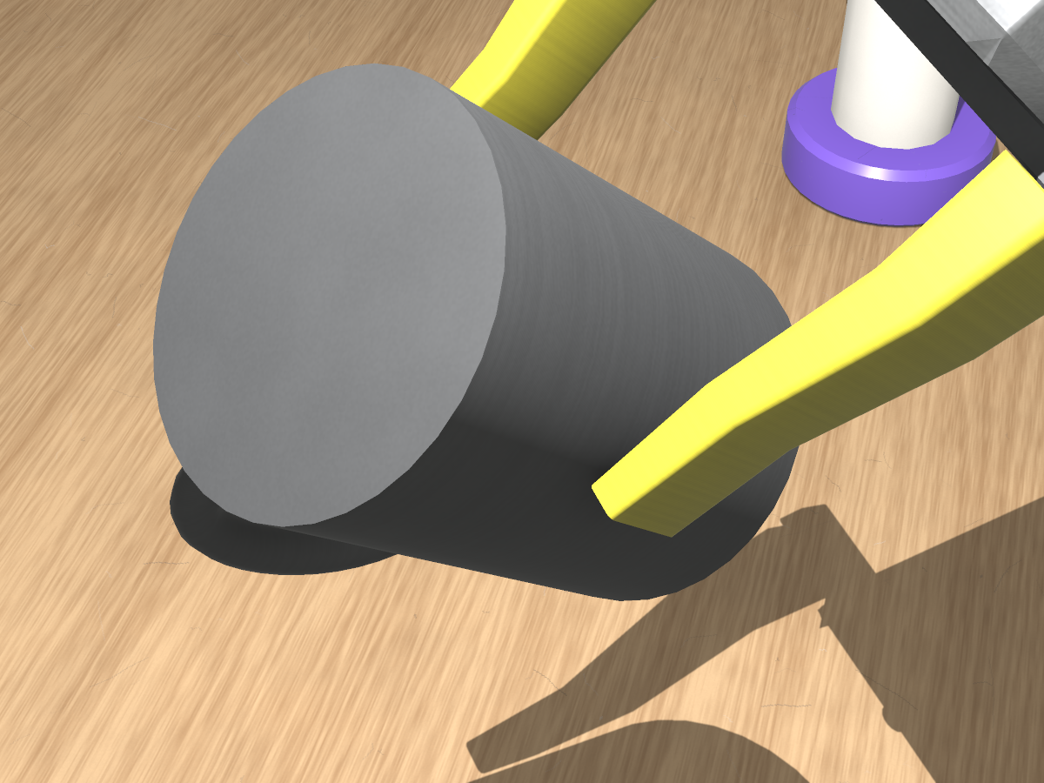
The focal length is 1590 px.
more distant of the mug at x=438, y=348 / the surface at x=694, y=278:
surface at x=694, y=278
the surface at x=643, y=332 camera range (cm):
25.9
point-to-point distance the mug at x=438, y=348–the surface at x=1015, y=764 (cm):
42.5
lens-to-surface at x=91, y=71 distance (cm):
92.3
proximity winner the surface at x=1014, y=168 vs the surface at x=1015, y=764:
surface at x=1014, y=168
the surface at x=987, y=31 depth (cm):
21.5
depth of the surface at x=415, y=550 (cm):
26.3
